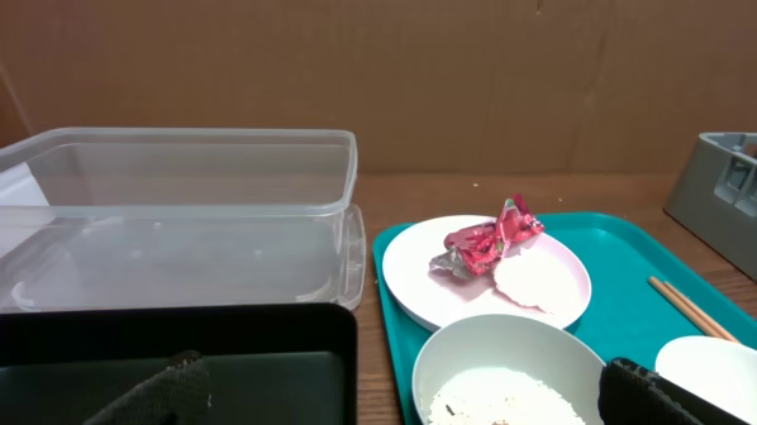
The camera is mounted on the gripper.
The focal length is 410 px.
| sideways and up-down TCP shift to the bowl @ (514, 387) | Right 7.2 cm, down 14.2 cm |
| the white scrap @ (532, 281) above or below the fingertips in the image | Above |
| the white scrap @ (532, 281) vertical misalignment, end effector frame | Down 14.2 cm |
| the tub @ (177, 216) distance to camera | 28.7 cm |
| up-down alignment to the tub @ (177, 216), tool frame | Down 4.6 cm |
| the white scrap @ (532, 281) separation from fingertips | 31.6 cm |
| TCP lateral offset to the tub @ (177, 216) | Left 16.0 cm |
